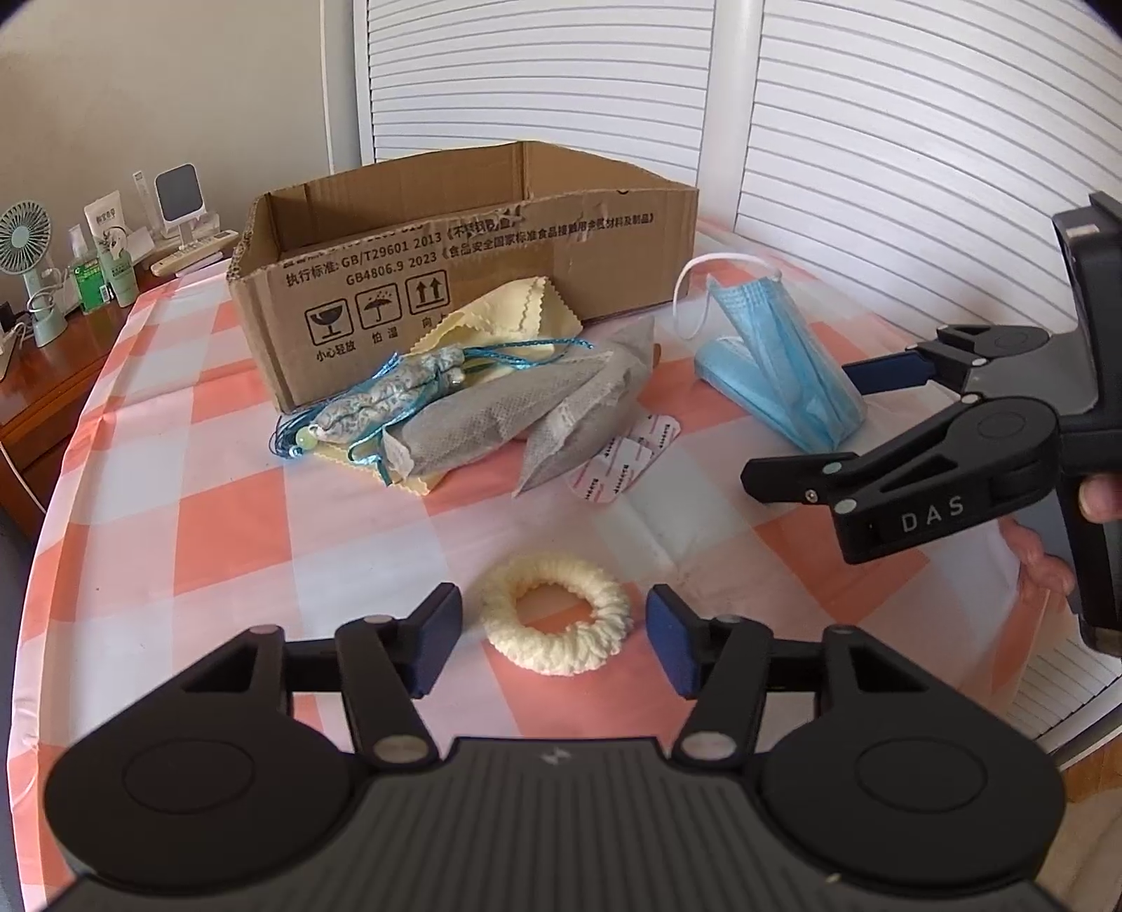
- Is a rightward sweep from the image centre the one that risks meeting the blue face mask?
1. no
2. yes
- 2.
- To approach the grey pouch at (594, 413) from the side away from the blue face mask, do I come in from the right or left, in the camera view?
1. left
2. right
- 1.
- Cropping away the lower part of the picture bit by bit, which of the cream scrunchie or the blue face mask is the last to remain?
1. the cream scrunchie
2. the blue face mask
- 2.
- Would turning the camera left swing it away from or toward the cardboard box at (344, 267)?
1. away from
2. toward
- 2.
